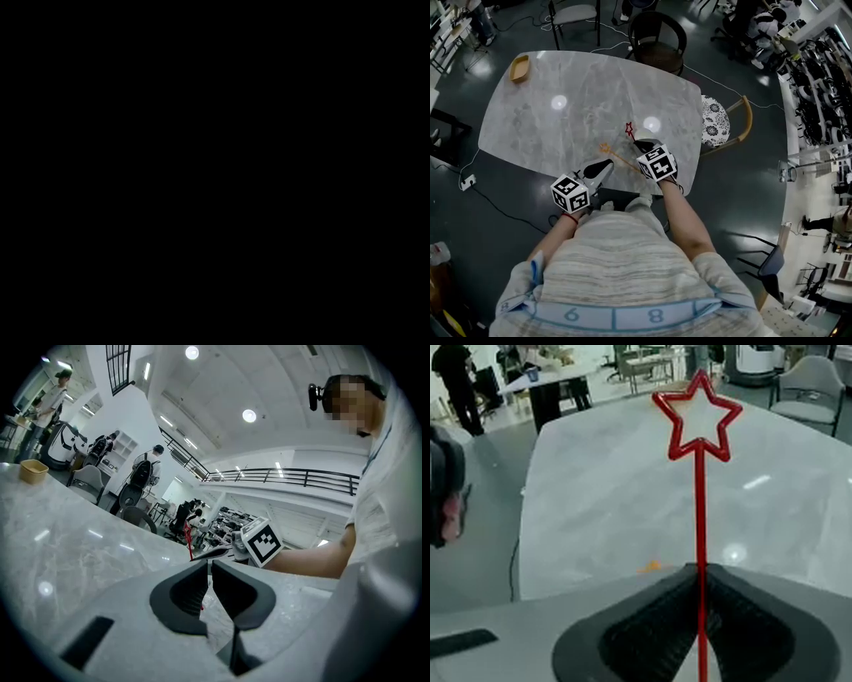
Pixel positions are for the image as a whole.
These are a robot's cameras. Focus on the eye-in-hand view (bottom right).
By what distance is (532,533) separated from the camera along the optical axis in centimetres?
39.5

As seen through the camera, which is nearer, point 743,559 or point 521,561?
point 743,559

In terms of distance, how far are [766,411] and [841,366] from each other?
3.399 metres

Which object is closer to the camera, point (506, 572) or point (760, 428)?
point (760, 428)

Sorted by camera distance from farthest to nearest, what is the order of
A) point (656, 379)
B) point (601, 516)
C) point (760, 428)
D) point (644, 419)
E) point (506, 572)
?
point (656, 379) > point (506, 572) > point (644, 419) > point (760, 428) > point (601, 516)

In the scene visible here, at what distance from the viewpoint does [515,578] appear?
1.459 meters

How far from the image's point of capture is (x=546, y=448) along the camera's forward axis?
0.625 meters

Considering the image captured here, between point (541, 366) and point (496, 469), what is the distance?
4.472ft

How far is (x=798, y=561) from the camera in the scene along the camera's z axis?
0.260 metres

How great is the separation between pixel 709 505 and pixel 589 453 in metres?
0.337

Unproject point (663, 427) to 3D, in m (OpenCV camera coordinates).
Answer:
(0.055, -0.232, 0.604)

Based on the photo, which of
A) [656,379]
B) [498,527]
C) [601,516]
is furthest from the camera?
[656,379]

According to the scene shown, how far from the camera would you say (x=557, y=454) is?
587 millimetres

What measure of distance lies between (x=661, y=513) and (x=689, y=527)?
0.175 ft

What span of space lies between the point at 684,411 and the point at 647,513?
1.447 ft

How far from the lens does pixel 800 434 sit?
460mm

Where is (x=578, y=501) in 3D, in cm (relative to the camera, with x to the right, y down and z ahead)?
(-11.3, -2.0, 43.6)

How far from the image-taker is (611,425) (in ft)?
2.202

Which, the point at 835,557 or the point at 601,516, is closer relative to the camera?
the point at 835,557

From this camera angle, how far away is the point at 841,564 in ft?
0.776

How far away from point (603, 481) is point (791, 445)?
0.421 meters

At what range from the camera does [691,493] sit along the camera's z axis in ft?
1.297

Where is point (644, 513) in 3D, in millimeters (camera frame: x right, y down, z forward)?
(6, 0, 384)
